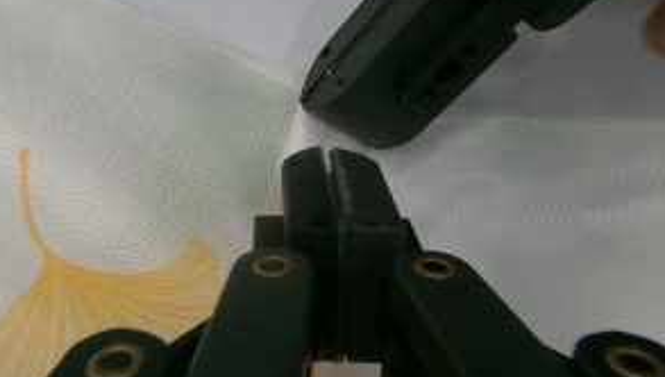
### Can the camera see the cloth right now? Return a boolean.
True

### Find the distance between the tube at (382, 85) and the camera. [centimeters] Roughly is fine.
Tube not visible.

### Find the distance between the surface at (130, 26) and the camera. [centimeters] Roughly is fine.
13

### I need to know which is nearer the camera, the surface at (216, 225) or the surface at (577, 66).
surface at (216, 225)

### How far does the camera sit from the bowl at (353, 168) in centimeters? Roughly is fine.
Not in view.

